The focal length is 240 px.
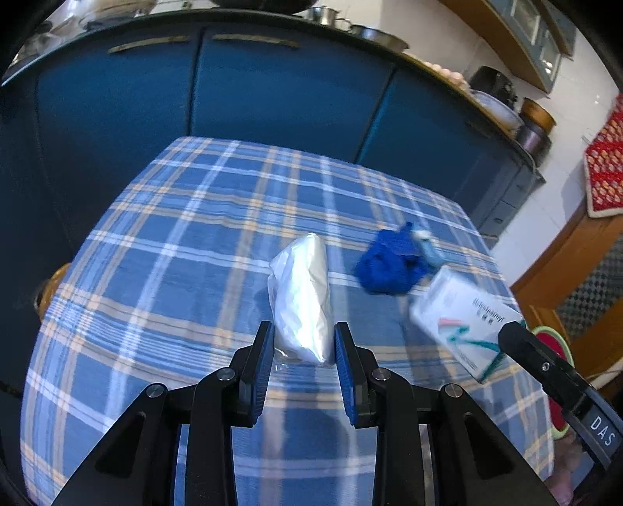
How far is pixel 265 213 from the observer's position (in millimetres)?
247

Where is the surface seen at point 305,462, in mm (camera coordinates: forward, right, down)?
(110, -1, 119)

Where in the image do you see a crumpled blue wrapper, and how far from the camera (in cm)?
(389, 264), 20.4 cm

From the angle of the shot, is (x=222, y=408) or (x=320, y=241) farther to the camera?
(x=320, y=241)

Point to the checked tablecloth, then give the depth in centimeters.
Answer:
[175,273], 17.4 centimeters

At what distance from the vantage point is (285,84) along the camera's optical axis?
0.355m

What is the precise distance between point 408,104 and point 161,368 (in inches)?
24.93

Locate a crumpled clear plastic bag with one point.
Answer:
(302, 295)

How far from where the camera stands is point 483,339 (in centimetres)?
13.2

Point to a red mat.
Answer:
(561, 350)

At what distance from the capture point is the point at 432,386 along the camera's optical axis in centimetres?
16.0

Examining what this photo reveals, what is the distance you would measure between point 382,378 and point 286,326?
5.4 centimetres

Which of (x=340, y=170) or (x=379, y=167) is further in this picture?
(x=379, y=167)

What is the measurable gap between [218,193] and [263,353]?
213 millimetres

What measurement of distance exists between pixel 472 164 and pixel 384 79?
0.483 meters

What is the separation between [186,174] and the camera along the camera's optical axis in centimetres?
26.5

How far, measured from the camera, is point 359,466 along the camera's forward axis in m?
0.113

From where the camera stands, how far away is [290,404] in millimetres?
134

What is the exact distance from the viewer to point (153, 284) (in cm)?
16.1

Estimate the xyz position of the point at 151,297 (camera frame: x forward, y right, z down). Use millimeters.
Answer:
(154, -117, 24)

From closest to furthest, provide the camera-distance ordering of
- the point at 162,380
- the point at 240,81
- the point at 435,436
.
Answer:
the point at 435,436 < the point at 162,380 < the point at 240,81
